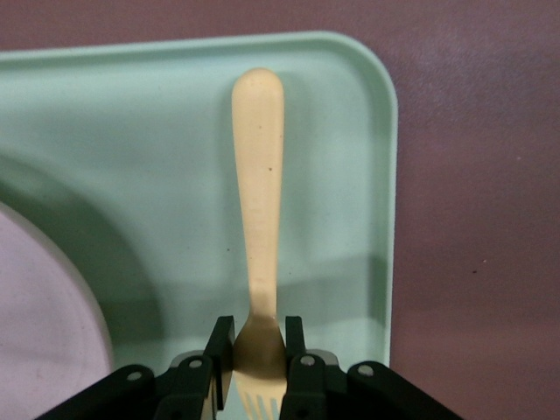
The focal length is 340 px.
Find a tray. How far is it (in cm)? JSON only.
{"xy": [117, 162], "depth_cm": 15.7}
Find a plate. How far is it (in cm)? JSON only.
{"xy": [55, 349], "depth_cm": 18.1}
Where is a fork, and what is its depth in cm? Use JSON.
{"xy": [257, 96], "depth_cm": 12.3}
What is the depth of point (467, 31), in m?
0.15
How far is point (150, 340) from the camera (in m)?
0.18
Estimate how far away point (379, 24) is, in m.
0.15
